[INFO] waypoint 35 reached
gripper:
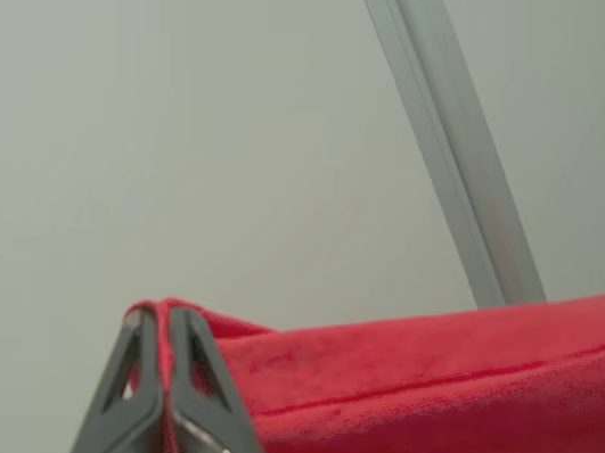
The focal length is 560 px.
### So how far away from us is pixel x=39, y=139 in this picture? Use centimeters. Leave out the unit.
43.7

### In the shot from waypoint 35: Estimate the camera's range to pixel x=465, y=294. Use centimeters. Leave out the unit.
54.2

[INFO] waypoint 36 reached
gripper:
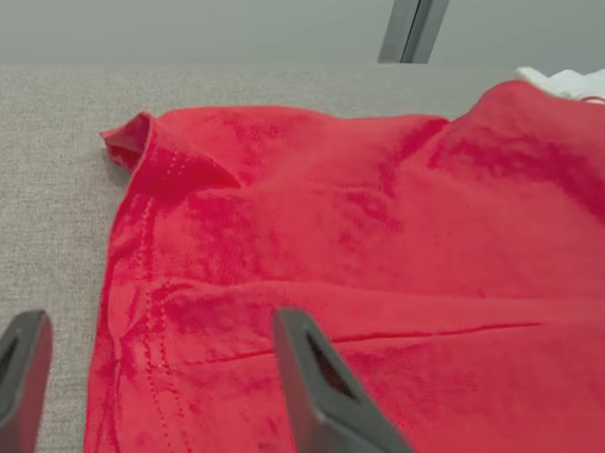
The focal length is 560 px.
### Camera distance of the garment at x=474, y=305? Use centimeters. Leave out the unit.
17.9

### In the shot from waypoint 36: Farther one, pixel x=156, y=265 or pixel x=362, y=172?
pixel x=362, y=172

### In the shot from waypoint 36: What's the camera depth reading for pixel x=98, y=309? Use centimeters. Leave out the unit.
16.2

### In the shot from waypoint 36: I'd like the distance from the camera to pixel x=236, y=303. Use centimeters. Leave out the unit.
16.1

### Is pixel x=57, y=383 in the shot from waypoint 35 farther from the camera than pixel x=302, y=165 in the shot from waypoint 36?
Yes.

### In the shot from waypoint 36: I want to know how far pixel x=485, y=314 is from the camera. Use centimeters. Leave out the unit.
17.4

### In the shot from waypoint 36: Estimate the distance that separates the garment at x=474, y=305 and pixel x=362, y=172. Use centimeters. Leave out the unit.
7.3

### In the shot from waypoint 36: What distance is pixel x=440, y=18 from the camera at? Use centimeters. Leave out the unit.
67.8

